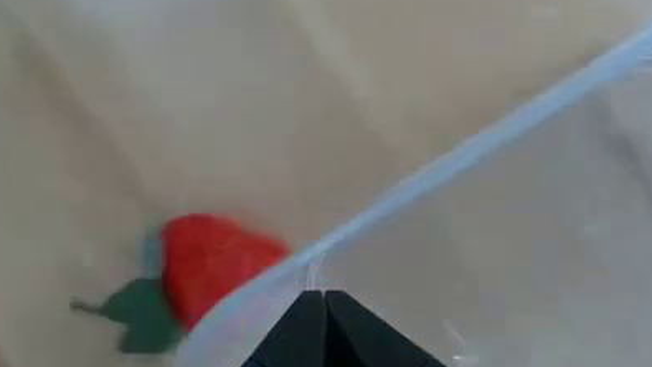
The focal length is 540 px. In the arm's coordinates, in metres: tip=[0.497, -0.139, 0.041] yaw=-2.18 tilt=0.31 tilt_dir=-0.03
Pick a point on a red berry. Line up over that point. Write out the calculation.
Red berry: at (210, 266)
Where the gripper would land: (339, 275)
Error right in the image ~ -0.034 m
Error up in the image ~ 0.003 m
Image right, in the arm's axes = (cos(yaw), sin(yaw)) = (cos(-2.18), sin(-2.18)) = (-0.572, -0.820)
Image up, in the arm's axes = (-sin(yaw), cos(yaw)) = (0.820, -0.572)
Move = error right * image right + error up * image up = -0.034 * (-0.572, -0.820) + 0.003 * (0.820, -0.572) = (0.022, 0.026) m
Goal = tip + move = (0.497, -0.139) + (0.022, 0.026) = (0.519, -0.113) m
Distance to move = sqrt(0.022**2 + 0.026**2) = 0.034 m
Lined up to begin with (within 0.02 m)? 0.034 >= 0.02, so no
